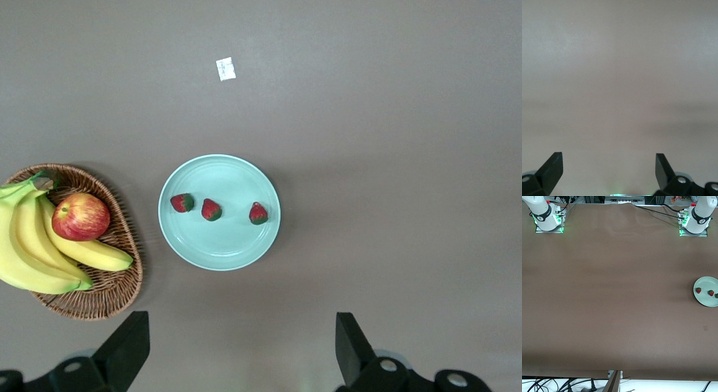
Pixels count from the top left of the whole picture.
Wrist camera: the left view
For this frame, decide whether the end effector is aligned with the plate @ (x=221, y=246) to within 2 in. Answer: No
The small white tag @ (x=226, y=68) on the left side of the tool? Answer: Yes
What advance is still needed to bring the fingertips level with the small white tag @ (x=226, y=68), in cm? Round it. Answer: 33
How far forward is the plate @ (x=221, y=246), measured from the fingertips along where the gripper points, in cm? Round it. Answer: 38
